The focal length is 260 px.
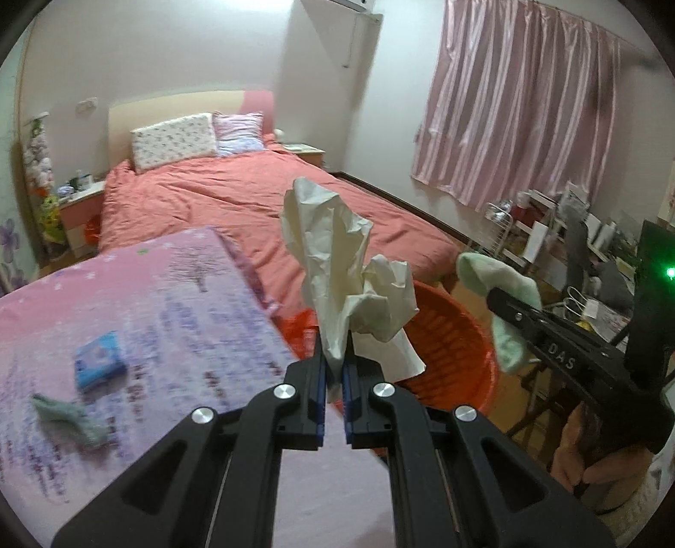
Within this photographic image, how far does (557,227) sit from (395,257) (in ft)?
4.084

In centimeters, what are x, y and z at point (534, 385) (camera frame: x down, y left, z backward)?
(53.5, -95.6, -93.3)

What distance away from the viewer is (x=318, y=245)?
11.3 cm

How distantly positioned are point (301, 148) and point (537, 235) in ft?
6.798

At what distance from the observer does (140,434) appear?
155 mm

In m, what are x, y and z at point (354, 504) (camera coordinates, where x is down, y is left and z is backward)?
(0.186, -0.014, -0.153)

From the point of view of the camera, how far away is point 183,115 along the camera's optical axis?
4.817ft

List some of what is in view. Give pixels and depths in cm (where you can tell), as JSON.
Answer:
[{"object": "crumpled green cloth", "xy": [68, 420]}, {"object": "tabletop", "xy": [173, 306], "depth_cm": 28.6}, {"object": "small blue packet", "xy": [98, 355]}, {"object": "crumpled white tissue", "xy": [349, 280], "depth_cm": 11.6}]

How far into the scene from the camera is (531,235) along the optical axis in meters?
1.345

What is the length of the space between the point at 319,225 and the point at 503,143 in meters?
2.172

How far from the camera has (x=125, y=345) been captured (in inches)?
8.76

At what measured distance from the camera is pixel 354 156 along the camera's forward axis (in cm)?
284.4

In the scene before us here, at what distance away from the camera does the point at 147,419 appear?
0.170m

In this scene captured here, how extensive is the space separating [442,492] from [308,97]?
9.191 ft

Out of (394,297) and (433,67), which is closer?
(394,297)

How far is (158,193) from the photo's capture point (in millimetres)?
1115

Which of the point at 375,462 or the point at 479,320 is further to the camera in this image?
the point at 479,320

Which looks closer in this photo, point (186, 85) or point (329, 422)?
point (329, 422)
